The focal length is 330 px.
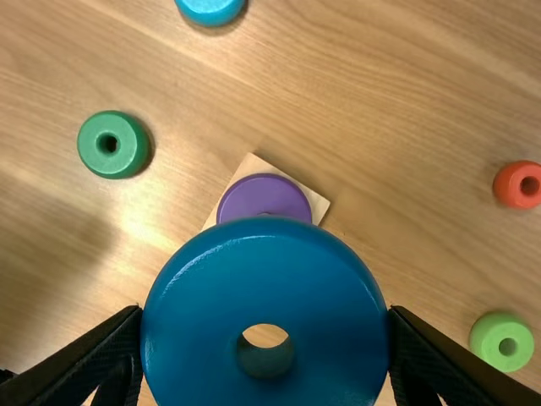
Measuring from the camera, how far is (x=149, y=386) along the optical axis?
0.272ft

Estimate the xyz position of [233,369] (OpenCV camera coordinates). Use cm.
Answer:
(-0.8, 4.2, 8.3)

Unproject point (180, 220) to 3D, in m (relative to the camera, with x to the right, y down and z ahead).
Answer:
(-0.077, 0.014, 0.300)

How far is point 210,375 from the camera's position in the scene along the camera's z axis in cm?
8.2

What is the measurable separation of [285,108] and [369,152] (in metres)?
0.09

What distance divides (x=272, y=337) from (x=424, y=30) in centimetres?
31.0

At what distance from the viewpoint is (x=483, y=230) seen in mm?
304

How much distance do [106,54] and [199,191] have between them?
0.475ft

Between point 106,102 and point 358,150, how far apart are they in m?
0.23

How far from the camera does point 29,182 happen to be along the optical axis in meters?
0.29

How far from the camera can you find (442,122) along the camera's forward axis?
0.29 m

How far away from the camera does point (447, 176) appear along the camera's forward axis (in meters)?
0.30

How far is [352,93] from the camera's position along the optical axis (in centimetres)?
29.0

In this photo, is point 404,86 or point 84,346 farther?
point 404,86

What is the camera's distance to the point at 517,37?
0.942 ft
